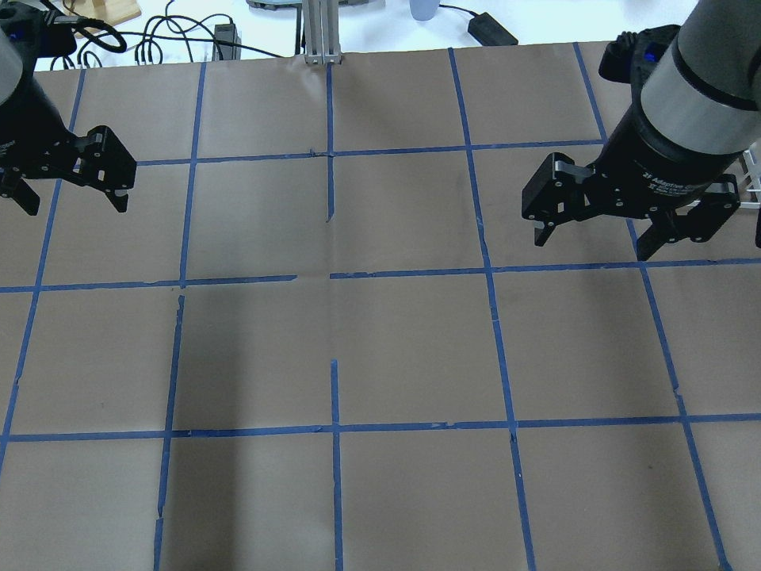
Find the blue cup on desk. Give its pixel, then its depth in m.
(421, 9), 1.188 m
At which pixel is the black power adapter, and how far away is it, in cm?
(227, 44), 118.6 cm
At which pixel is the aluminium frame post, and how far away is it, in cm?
(321, 17), 97.0 cm
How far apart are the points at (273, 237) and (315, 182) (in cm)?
12.6
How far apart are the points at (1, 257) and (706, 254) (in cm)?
114.4
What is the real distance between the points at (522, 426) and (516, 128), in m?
0.526
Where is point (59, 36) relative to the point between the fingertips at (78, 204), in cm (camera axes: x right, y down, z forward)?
3.4, -11.9, -11.3
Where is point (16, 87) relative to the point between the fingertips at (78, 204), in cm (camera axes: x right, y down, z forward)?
2.4, -6.1, -15.9
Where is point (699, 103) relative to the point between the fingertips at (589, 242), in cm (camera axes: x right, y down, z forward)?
-3.3, -6.4, -19.7
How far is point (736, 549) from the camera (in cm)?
69.8
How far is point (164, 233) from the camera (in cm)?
93.7
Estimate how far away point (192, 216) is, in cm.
94.5
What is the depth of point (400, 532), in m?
0.722
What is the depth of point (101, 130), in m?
0.471
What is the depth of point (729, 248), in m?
0.869
